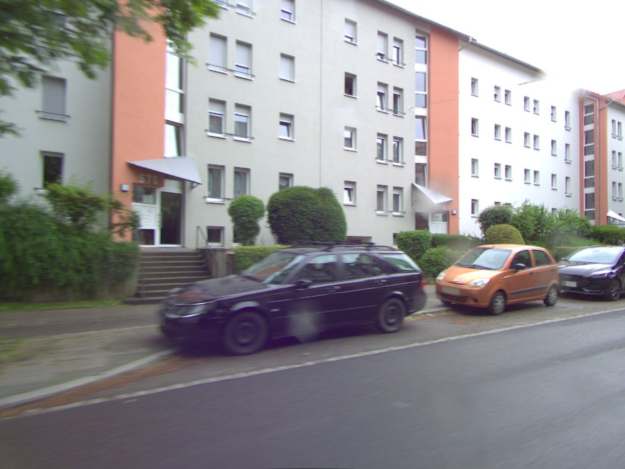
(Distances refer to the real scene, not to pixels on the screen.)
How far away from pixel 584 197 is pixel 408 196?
73.5 feet

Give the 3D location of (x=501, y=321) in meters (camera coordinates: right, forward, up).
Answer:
(3.59, 7.31, -1.58)

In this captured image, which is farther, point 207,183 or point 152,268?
point 207,183

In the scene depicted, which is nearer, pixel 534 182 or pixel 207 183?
pixel 207 183

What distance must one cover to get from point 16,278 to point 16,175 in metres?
5.89

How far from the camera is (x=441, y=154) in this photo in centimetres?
2231

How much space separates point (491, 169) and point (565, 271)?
18000 millimetres

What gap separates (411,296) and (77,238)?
27.9 feet

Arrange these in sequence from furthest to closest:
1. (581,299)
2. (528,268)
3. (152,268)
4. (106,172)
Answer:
(106,172)
(152,268)
(581,299)
(528,268)

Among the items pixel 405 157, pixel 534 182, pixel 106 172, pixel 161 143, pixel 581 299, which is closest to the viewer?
pixel 581 299

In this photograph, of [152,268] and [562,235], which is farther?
[562,235]

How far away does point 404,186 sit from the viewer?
21535mm

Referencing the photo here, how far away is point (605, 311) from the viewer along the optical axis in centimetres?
826

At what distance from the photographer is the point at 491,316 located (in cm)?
798

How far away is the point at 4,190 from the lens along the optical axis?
11273 millimetres

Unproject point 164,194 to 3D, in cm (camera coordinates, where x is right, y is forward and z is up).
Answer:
(-643, 1671, 170)

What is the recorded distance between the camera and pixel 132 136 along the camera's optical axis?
13.8 metres

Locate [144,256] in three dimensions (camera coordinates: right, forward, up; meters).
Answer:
(-5.49, 12.56, -0.70)

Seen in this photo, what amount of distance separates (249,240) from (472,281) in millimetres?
7844

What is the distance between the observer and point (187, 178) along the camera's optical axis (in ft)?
45.8

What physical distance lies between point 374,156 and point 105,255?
47.6ft

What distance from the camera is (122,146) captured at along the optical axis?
44.4ft

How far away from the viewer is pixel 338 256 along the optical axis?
245 inches
